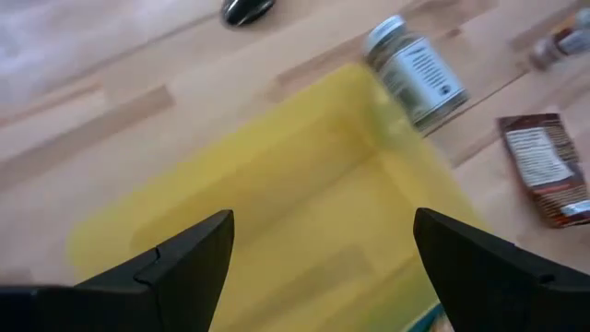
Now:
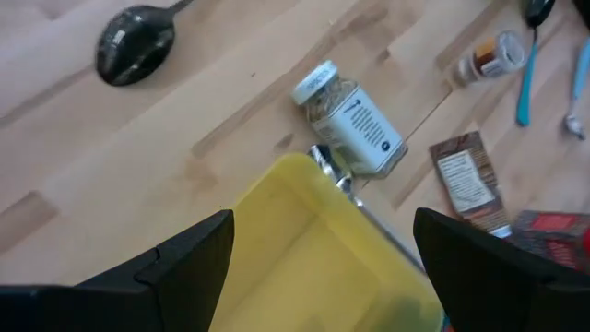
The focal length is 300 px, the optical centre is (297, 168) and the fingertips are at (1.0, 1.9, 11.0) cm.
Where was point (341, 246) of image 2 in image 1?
[394, 188]
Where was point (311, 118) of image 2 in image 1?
[377, 67]
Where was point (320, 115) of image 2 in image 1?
[384, 61]
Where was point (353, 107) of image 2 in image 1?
[416, 52]
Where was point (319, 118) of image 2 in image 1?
[384, 64]
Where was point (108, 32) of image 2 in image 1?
out of view
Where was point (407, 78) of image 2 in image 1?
[477, 54]
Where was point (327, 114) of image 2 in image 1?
[390, 57]
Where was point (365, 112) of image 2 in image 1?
[427, 58]
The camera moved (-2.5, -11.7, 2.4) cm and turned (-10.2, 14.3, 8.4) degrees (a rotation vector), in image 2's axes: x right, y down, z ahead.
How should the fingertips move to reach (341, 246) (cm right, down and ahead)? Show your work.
Same point in image 1: (394, 188)
Lens distortion: small
With the camera's turn undone = (394, 188) rotated by (10.2, -14.3, -8.4) degrees = (314, 126)
Disparity in y = 126 − 246 = -120 px
Pixels from centre = 126 − 168 = -42 px
Depth = (focal length × move down − pixels from centre × move ahead) ÷ disparity = (300 × (-11.7) − (-42) × 2.4) ÷ (-120) = (-3510 − (-100.8)) ÷ (-120) = -3409.2 ÷ (-120) = 28.4 cm
Right of the camera = (x − centre x) × depth ÷ focal length = (341 − 297) × 28.4 ÷ 300 = 4.2 cm
Down from the camera = (y − centre y) × depth ÷ focal length = (246 − 168) × 28.4 ÷ 300 = 7.4 cm
From the fingertips = (right, down, depth) − fingertips = (4.2, 7.4, 28.4) − (1.0, 1.9, 11.0) = (3.2, 5.5, 17.4) cm
Would closing now pinch that exact spot? no
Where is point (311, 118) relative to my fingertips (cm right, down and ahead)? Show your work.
Same point in image 1: (377, 67)
Lens distortion: small
With the camera's turn undone = (377, 67) rotated by (10.2, -14.3, -8.4) degrees = (283, 1)
Disparity in y = 1 − 118 = -117 px
Pixels from centre = 1 − 168 = -167 px
Depth = (focal length × move down − pixels from centre × move ahead) ÷ disparity = (300 × (-11.7) − (-167) × 2.4) ÷ (-117) = (-3510 − (-400.8)) ÷ (-117) = -3109.2 ÷ (-117) = 26.6 cm
Right of the camera = (x − centre x) × depth ÷ focal length = (311 − 297) × 26.6 ÷ 300 = 1.2 cm
Down from the camera = (y − centre y) × depth ÷ focal length = (118 − 168) × 26.6 ÷ 300 = -4.4 cm
From the fingertips = (right, down, depth) − fingertips = (1.2, -4.4, 26.6) − (1.0, 1.9, 11.0) = (0.2, -6.3, 15.6) cm
Would closing now pinch that exact spot? no
